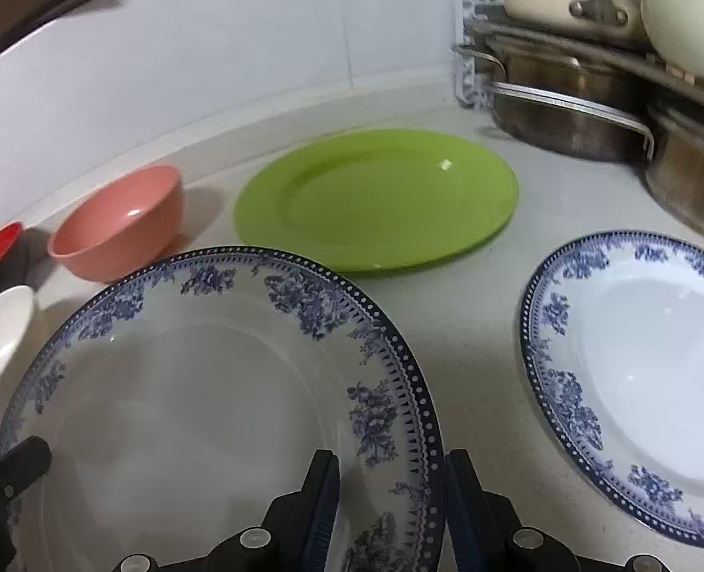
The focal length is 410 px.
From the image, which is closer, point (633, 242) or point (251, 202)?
point (633, 242)

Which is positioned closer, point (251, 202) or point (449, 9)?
point (251, 202)

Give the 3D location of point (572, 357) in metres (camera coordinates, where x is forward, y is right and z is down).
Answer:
(0.174, 0.105, 0.032)

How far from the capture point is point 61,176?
1.125 ft

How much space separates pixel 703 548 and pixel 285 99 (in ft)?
1.57

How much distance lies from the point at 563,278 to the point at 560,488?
0.389 feet

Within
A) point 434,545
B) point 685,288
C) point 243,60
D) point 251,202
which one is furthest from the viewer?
point 243,60

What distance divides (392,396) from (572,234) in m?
0.20

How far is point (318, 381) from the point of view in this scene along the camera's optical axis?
0.14 m

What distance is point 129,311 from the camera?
17.3cm

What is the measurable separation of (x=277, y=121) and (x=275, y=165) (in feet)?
0.30

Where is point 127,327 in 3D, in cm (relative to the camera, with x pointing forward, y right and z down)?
(17.1, -10.5, 1.5)

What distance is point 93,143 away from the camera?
13.47 inches

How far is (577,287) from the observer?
0.20 meters

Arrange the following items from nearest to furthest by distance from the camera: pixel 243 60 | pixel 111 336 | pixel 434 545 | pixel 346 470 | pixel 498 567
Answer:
pixel 498 567, pixel 434 545, pixel 346 470, pixel 111 336, pixel 243 60

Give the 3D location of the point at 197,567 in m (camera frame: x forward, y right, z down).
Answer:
(0.068, -0.035, 0.057)

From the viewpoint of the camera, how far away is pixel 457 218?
0.27m

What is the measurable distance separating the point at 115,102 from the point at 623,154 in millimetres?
494

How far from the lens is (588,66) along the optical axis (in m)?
0.28

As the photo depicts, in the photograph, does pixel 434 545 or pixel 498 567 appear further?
pixel 434 545

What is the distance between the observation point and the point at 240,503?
0.13 m

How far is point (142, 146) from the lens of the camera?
1.210 feet

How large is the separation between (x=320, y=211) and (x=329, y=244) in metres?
0.05
